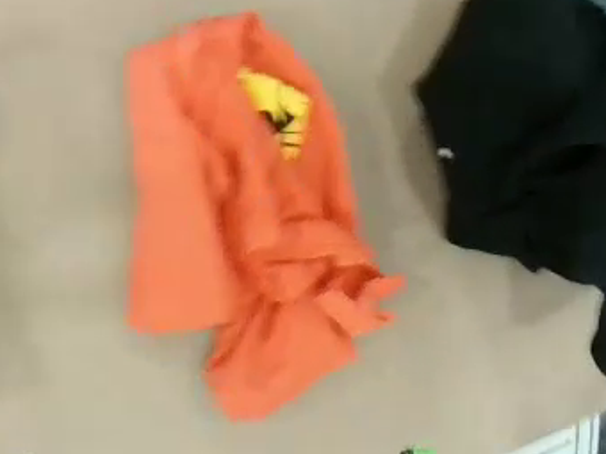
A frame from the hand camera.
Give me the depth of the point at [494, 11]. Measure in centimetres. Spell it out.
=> Forty-eight centimetres.
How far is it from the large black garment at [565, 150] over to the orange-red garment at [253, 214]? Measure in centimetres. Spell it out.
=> Twenty-six centimetres.
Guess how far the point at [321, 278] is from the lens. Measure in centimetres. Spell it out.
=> Fifty-three centimetres.
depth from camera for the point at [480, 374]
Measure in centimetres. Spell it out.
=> Sixty-five centimetres.
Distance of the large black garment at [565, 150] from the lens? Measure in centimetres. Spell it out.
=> Forty-nine centimetres.
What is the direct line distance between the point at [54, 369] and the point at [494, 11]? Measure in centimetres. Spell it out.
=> Forty-seven centimetres.
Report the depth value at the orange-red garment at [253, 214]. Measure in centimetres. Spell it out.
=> Forty-nine centimetres.
